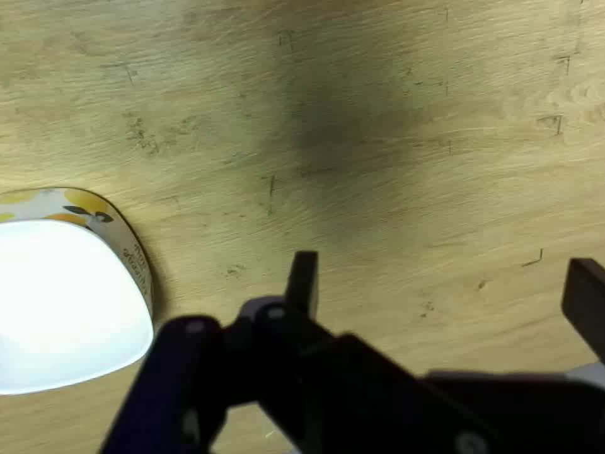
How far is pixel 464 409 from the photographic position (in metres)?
0.074

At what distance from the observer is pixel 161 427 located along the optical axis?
8.2cm

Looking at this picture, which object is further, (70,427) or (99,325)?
(70,427)

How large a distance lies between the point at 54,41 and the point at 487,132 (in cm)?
37.3

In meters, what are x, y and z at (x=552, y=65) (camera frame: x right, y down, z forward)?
(0.235, -0.152, 0.415)

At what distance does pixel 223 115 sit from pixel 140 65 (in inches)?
2.77

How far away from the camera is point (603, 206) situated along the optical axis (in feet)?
1.731

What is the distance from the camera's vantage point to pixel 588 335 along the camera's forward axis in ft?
0.449

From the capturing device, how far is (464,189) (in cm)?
47.8

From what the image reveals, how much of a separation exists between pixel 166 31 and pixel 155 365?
316 millimetres

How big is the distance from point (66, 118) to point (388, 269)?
34.2 cm

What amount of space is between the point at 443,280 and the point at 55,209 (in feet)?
1.339

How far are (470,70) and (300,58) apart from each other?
0.155 m

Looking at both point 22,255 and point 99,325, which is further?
point 99,325

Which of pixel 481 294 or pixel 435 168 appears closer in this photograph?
pixel 435 168

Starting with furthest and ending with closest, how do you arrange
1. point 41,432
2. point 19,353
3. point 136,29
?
point 41,432
point 19,353
point 136,29

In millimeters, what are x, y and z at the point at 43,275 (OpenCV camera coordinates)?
(-236, 44, 449)

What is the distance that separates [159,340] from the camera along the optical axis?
0.107 metres

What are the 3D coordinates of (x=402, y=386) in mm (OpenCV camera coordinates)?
(18, 29, 82)

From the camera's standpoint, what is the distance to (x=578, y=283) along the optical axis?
0.144 m

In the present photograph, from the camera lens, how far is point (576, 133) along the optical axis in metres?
0.462

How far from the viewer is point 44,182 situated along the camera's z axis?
1.320 feet

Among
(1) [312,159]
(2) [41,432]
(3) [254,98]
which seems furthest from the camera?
(2) [41,432]
